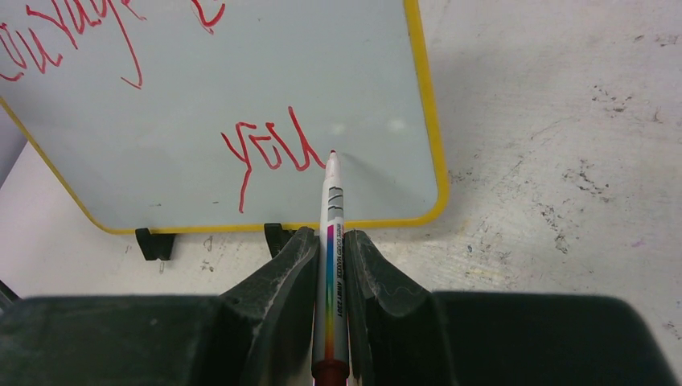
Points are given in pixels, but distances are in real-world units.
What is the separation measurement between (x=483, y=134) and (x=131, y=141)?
0.262m

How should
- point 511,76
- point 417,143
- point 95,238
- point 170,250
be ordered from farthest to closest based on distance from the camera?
point 95,238
point 170,250
point 511,76
point 417,143

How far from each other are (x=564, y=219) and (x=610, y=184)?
0.032 meters

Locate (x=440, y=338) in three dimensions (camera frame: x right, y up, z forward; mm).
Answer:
(9, -13, 30)

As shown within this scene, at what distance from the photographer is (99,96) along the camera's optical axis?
0.251 metres

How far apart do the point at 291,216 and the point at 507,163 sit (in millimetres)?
152

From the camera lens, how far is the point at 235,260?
301 mm

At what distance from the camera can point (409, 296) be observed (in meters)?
0.076

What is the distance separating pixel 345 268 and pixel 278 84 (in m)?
0.124

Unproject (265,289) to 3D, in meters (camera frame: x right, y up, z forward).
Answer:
(-0.017, -0.022, 0.081)

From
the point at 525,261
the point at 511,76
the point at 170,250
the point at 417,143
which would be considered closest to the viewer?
the point at 417,143

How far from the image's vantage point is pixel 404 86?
0.569ft

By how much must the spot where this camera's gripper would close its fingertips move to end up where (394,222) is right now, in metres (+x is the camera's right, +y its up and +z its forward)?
(0.038, -0.001, 0.072)

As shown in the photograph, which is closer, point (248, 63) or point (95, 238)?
point (248, 63)

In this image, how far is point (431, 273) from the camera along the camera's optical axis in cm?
22.9

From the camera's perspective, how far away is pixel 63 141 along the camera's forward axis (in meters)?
0.294

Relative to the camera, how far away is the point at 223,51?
0.199 m

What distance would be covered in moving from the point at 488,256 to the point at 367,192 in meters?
0.086

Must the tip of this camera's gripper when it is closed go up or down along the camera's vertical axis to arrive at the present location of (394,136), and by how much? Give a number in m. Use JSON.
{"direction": "up", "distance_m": 0.049}

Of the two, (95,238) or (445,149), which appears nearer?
(445,149)

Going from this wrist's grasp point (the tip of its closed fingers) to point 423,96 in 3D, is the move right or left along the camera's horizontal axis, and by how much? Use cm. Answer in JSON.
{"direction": "right", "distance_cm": 4.5}

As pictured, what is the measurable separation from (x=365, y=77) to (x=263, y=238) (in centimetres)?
17.1

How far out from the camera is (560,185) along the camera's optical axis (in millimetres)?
214

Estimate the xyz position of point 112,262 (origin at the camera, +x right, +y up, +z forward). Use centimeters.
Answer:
(-24.3, -7.5, 37.1)

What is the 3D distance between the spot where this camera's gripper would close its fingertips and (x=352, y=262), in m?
0.044

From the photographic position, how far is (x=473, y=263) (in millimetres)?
220

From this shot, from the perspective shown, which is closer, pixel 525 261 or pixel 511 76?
pixel 525 261
